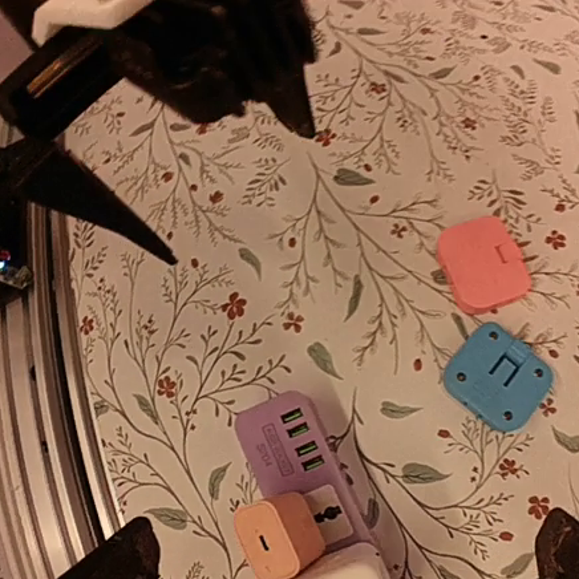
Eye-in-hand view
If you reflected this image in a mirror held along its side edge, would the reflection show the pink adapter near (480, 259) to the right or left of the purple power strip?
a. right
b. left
b.
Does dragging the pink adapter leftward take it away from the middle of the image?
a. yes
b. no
b.
